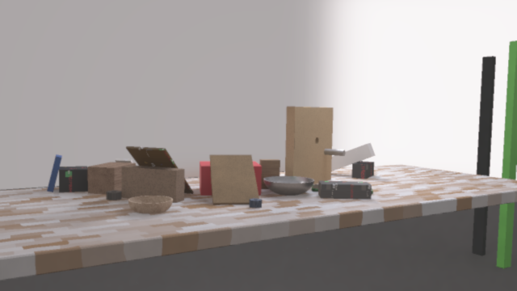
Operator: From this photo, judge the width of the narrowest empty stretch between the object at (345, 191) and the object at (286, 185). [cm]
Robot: 1.0
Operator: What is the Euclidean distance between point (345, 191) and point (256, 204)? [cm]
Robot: 23.0
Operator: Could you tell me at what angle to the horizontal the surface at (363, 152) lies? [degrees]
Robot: 90
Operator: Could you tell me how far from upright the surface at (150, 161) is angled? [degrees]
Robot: 49
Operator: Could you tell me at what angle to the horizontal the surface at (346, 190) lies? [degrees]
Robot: 90
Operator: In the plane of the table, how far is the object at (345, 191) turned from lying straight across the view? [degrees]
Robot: 0
